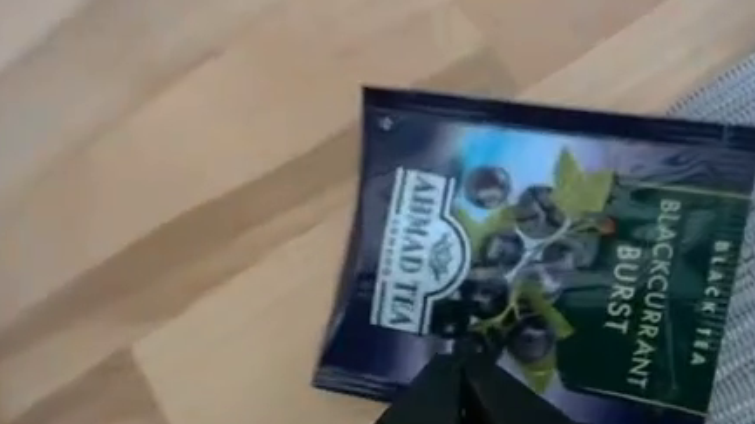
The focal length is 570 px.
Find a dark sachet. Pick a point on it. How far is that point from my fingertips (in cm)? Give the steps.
Where the fingertips would meet: at (439, 380), depth: about 11.0 cm
Dark sachet: at (550, 220), depth: about 11.3 cm
Ahead = object depth - fingertip depth = 11.3 - 11.0 = 0.3 cm
Right of the fingertips: about 2.3 cm
Down from the fingertips: about -3.1 cm
Straight-line distance = sqrt(ahead^2 + right^2 + down^2) = sqrt(0.3^2 + 2.3^2 + (-3.1)^2) = 3.9 cm
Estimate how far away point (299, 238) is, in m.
0.13
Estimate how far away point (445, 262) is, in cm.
11.7
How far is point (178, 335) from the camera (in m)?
0.13
